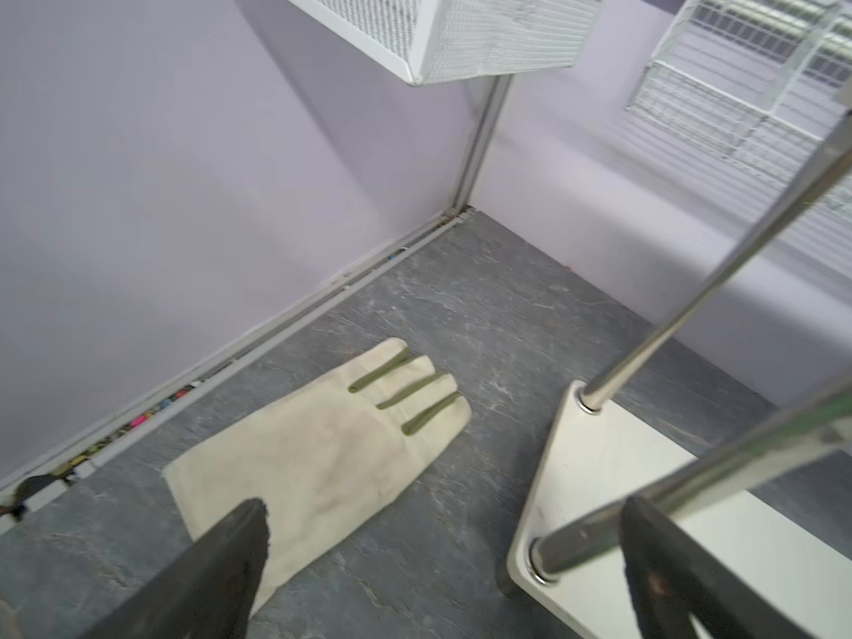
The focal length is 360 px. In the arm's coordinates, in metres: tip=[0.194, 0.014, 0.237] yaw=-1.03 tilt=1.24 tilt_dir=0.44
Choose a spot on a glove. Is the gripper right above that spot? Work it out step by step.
Glove: at (332, 449)
Where the gripper would land: (339, 618)
Gap right in the picture ≈ -0.027 m
Gap up in the picture ≈ 0.110 m
Picture right, in the arm's axes = (cos(yaw), sin(yaw)) = (cos(-1.03), sin(-1.03)) = (0.515, -0.857)
Picture up, in the arm's axes = (-sin(yaw), cos(yaw)) = (0.857, 0.515)
Move = gap right * picture right + gap up * picture up = -0.027 * (0.515, -0.857) + 0.110 * (0.857, 0.515) = (0.080, 0.080) m
New position = tip + move = (0.194, 0.014) + (0.080, 0.080) = (0.274, 0.094) m
Distance to move = sqrt(0.080^2 + 0.080^2) = 0.113 m
Lined up (within 0.02 m)? 0.113 >= 0.02, so no
